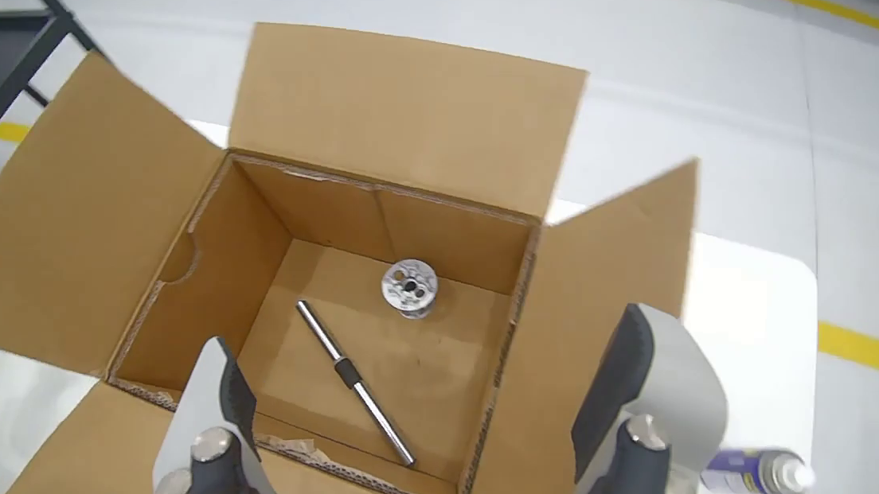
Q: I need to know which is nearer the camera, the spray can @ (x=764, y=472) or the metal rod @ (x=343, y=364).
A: the spray can
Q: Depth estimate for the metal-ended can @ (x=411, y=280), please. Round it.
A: 16 in
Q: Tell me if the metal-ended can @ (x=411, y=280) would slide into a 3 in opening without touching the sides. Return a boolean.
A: true
